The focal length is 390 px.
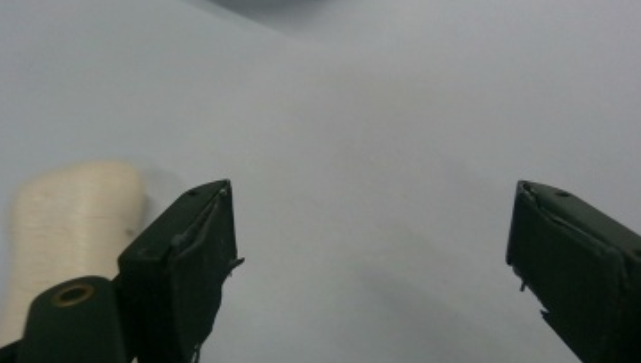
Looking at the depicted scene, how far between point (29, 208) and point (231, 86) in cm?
10.6

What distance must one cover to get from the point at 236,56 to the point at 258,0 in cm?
4.8

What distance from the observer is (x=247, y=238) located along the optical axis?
168 millimetres

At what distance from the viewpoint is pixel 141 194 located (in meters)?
0.164

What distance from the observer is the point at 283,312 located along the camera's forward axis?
15.3 centimetres

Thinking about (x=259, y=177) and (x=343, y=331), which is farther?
(x=259, y=177)

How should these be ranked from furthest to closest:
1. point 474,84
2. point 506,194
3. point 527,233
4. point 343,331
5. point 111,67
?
point 111,67 → point 474,84 → point 506,194 → point 343,331 → point 527,233

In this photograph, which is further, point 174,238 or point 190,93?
point 190,93

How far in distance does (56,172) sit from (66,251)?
1.42 inches

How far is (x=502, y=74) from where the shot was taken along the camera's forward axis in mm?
202

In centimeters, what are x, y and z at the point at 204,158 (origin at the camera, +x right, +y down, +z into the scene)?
(-5.5, -1.1, 18.9)

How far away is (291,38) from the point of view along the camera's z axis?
0.224m

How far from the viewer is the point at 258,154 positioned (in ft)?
0.617

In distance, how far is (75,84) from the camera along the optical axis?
0.217 m

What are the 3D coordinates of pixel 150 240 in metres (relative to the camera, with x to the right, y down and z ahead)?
(-0.030, 0.011, 0.070)

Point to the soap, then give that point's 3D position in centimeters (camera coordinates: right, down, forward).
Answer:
(66, 236), at (-8.7, 1.9, 13.7)

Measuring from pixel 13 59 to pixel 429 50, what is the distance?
236 millimetres

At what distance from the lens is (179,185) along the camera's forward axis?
0.601 ft
